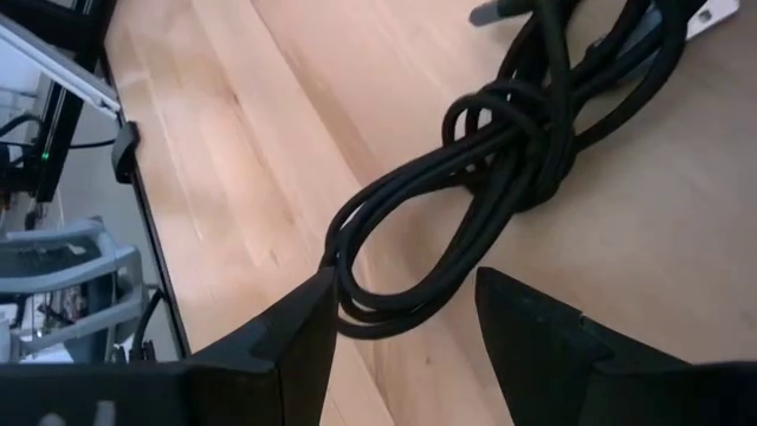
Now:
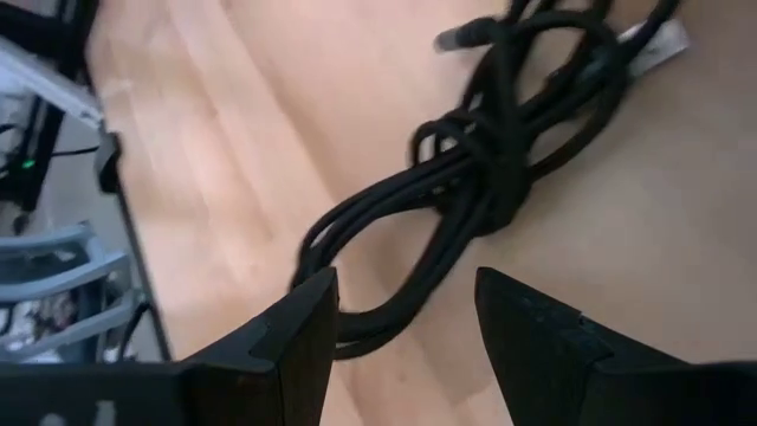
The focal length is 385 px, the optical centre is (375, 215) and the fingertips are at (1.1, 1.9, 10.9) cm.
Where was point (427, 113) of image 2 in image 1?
[459, 91]
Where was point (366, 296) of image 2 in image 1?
[392, 279]
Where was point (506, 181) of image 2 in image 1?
[551, 151]
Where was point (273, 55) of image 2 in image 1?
[297, 37]
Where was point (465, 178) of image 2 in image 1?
[502, 152]
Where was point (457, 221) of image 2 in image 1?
[494, 198]
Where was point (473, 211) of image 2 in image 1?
[512, 186]
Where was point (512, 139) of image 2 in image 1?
[562, 104]
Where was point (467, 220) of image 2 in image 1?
[505, 196]
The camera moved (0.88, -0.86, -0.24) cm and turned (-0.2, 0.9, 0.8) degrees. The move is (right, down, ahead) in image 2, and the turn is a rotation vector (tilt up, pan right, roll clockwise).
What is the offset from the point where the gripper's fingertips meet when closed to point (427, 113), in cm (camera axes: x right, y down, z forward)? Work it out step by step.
Same point in image 1: (459, 91)
Lens distortion: small
Corrected for the turn = (459, 91) rotated by (0.2, -0.9, -0.8) degrees = (451, 89)
Disparity in x = 451 − 427 = 24 px
Pixels from centre = 451 − 375 = 76 px
Depth = (focal length × move right − pixels from centre × move ahead) / disparity = (385 × 0.88 − 76 × (-0.24)) / 24 = (338.8 − (-18.24)) / 24 = 357.04 / 24 = 14.9 cm
Right of the camera = (x − centre x) × depth / focal length = (427 − 375) × 14.9 / 385 = 2.0 cm
Down from the camera = (y − centre y) × depth / focal length = (113 − 215) × 14.9 / 385 = -3.9 cm
From the fingertips = (right, down, depth) − fingertips = (2.0, -3.9, 14.9) − (1.1, 1.9, 10.9) = (0.9, -5.8, 4.0) cm
Between the fingers? no
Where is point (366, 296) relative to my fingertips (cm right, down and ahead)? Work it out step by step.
Same point in image 1: (392, 279)
Lens distortion: small
Corrected for the turn = (392, 279) rotated by (0.2, -0.9, -0.8) degrees = (387, 277)
Disparity in x = 387 − 366 = 21 px
Pixels from centre = 387 − 375 = 12 px
Depth = (focal length × move right − pixels from centre × move ahead) / disparity = (385 × 0.88 − 12 × (-0.24)) / 21 = (338.8 − (-2.88)) / 21 = 341.68 / 21 = 16.3 cm
Right of the camera = (x − centre x) × depth / focal length = (366 − 375) × 16.3 / 385 = -0.4 cm
Down from the camera = (y − centre y) × depth / focal length = (296 − 215) × 16.3 / 385 = 3.4 cm
From the fingertips = (right, down, depth) − fingertips = (-0.4, 3.4, 16.3) − (1.1, 1.9, 10.9) = (-1.5, 1.5, 5.4) cm
Between the fingers? no
